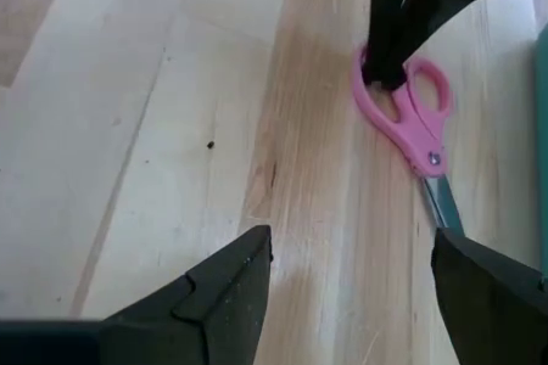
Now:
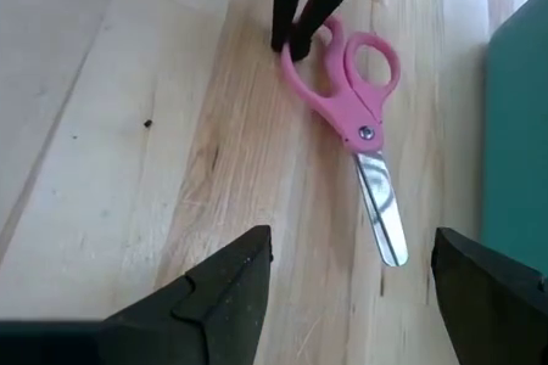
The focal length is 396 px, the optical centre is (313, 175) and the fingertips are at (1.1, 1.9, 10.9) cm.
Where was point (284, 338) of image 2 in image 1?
[348, 347]
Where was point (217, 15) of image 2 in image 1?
[267, 40]
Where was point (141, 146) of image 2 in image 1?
[206, 166]
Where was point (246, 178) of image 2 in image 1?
[304, 192]
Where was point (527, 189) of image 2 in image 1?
out of view
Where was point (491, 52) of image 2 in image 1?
[540, 51]
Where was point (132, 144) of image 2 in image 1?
[197, 164]
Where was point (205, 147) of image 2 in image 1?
[263, 165]
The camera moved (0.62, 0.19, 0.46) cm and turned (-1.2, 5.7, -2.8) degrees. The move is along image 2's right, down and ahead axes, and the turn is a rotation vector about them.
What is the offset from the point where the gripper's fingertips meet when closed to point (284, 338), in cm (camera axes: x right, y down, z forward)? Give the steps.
Match in image 1: (348, 347)
Lens distortion: small
Without the rotation = (348, 347) rotated by (1.2, -5.7, 2.8) degrees = (300, 337)
Shift in x = 300 - 284 = 16 px
Pixels from centre = 300 - 313 = -13 px
Depth = (focal length · move right - pixels from centre · move ahead) / shift = (396 · 0.62 - (-13) · 0.46) / 16 = (245.52 - (-5.98)) / 16 = 251.5 / 16 = 15.7 cm
Right of the camera = (x - centre x) · depth / focal length = (284 - 313) · 15.7 / 396 = -1.1 cm
Down from the camera = (y - centre y) · depth / focal length = (338 - 175) · 15.7 / 396 = 6.5 cm
From the fingertips = (right, down, depth) - fingertips = (-1.1, 6.5, 15.7) - (1.1, 1.9, 10.9) = (-2.2, 4.6, 4.8) cm
Would the fingertips close on that exact spot? no
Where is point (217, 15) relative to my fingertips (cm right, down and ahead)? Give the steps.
Match in image 1: (267, 40)
Lens distortion: small
Without the rotation = (267, 40) rotated by (1.2, -5.7, 2.8) degrees = (233, 25)
Shift in x = 233 - 217 = 16 px
Pixels from centre = 233 - 313 = -80 px
Depth = (focal length · move right - pixels from centre · move ahead) / shift = (396 · 0.62 - (-80) · 0.46) / 16 = (245.52 - (-36.8)) / 16 = 282.32 / 16 = 17.6 cm
Right of the camera = (x - centre x) · depth / focal length = (217 - 313) · 17.6 / 396 = -4.3 cm
Down from the camera = (y - centre y) · depth / focal length = (15 - 175) · 17.6 / 396 = -7.1 cm
From the fingertips = (right, down, depth) - fingertips = (-4.3, -7.1, 17.6) - (1.1, 1.9, 10.9) = (-5.4, -9.0, 6.7) cm
Would the fingertips close on that exact spot? no
